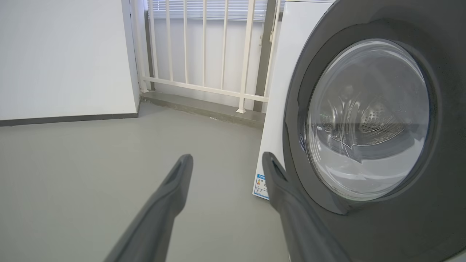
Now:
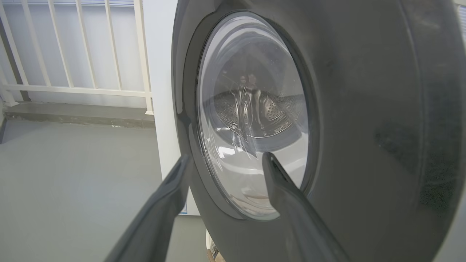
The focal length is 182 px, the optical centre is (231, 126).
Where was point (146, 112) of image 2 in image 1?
[237, 110]
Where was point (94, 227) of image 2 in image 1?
[199, 189]
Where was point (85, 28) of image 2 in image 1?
[205, 38]
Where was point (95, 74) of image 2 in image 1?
[205, 75]
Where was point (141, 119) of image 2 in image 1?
[233, 115]
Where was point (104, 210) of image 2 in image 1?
[205, 179]
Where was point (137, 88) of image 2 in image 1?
[234, 90]
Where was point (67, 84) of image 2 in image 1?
[184, 81]
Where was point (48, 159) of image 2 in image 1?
[167, 133]
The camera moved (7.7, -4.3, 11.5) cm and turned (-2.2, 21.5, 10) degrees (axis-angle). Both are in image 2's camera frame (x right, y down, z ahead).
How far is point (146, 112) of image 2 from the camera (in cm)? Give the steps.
Match in image 1: (237, 110)
Lens distortion: small
Corrected for the turn = (237, 110) rotated by (2.2, -21.5, -10) degrees = (163, 107)
Disparity in x = 163 - 146 = 17 px
Pixels from centre = 163 - 231 = -68 px
Depth = (focal length × move right - pixels from centre × move ahead) / disparity = (182 × 7.7 - (-68) × 11.5) / 17 = (1401.4 - (-782)) / 17 = 2183.4 / 17 = 128.4 cm
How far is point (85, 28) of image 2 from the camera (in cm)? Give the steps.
Match in image 1: (205, 38)
Lens distortion: too large to triangulate
Depth ≈ 105.0 cm
